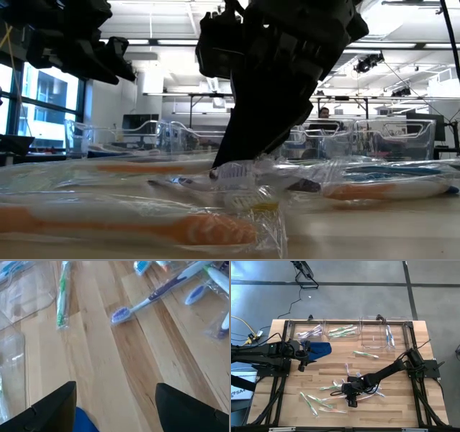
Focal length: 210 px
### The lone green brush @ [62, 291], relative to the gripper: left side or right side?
left

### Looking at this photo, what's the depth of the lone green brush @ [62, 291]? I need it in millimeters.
401mm

